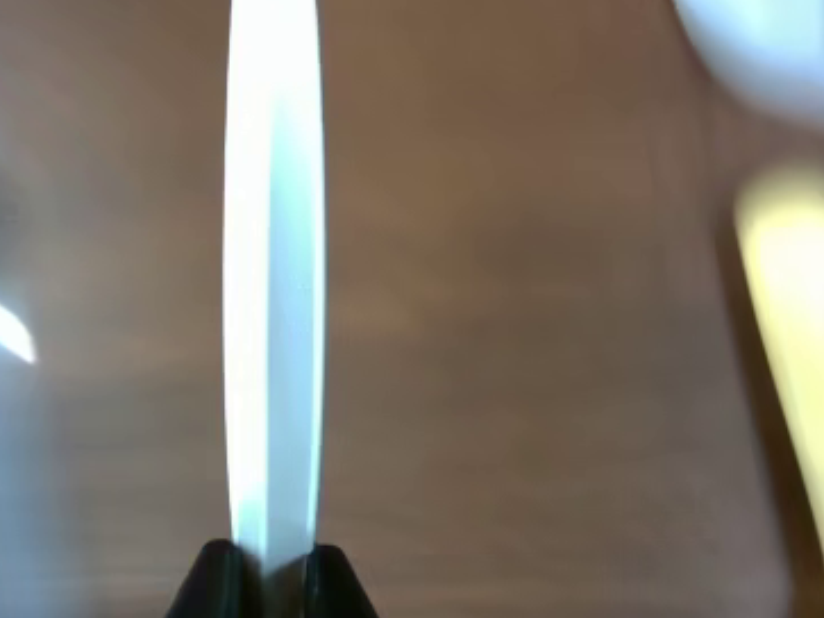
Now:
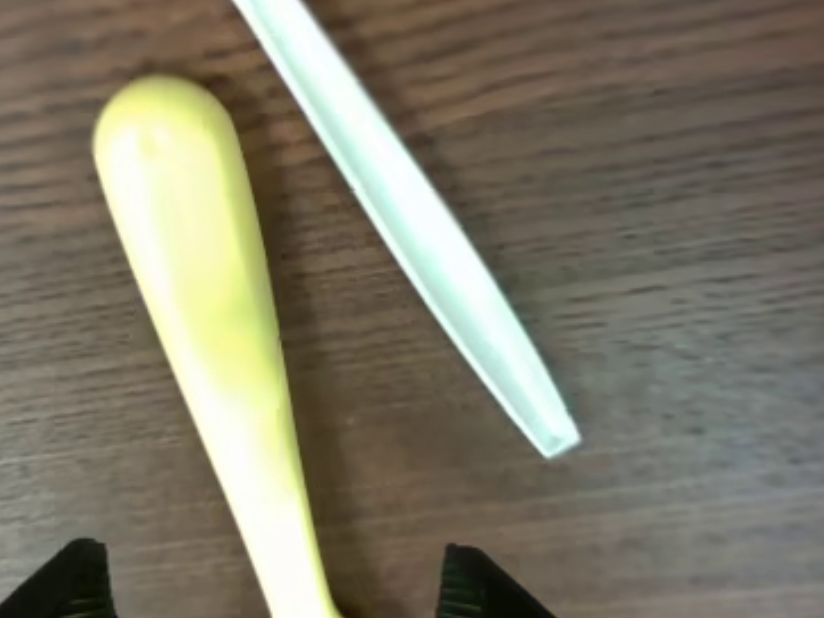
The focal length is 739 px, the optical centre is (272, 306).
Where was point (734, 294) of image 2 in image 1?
out of view
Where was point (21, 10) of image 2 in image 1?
[678, 137]
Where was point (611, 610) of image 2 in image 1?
out of view
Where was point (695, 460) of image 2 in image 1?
out of view
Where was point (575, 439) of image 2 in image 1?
out of view
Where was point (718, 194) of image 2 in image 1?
out of view
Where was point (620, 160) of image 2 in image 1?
out of view
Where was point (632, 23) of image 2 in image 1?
out of view
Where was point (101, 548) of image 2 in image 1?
on the gripper
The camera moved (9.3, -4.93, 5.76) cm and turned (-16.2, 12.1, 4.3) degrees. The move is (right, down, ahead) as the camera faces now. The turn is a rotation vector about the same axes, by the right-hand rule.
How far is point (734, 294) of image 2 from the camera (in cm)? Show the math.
Same point in image 1: out of view, so can't triangulate
Depth by eye ≈ 13.0 cm
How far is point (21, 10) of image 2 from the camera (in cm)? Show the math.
Same point in image 1: (678, 137)
Lens distortion: small
With the camera's turn undone = (678, 137) rotated by (16.2, -12.1, -4.3) degrees = (504, -104)
Disparity in x = 504 - 21 = 483 px
Pixels from centre = 504 - 272 = 232 px
Depth = (focal length * move right - pixels from centre * move ahead) / disparity = (739 * 9.3 - 232 * 5.76) / 483 = (6872.7 - 1336.32) / 483 = 5536.38 / 483 = 11.5 cm
